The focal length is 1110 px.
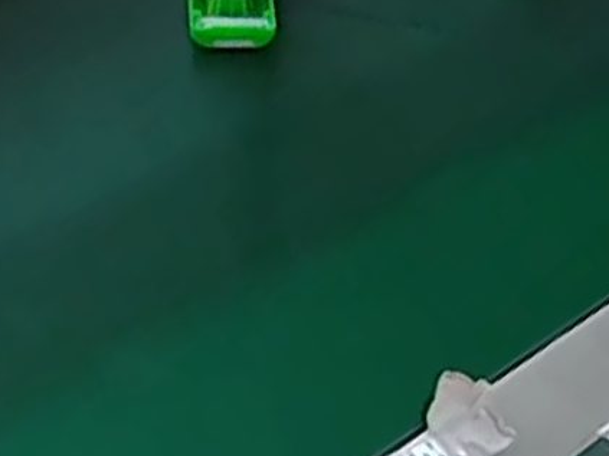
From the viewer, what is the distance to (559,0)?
2.101 feet

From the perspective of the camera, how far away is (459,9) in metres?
0.61

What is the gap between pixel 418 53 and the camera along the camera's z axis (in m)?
0.59

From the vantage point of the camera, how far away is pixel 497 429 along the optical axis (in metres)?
0.41

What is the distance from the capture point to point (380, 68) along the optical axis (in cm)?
59.2

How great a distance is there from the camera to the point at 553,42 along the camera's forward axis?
618mm

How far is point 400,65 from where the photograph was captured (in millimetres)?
592

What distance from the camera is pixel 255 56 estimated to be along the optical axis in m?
0.57

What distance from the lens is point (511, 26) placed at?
0.62 m
